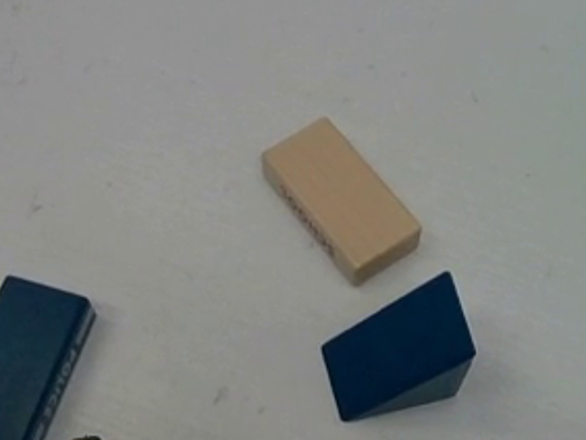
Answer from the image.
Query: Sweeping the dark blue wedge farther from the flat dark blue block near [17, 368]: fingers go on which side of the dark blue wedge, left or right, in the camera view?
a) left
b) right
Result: a) left
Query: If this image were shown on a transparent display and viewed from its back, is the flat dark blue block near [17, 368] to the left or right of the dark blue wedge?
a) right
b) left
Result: a) right
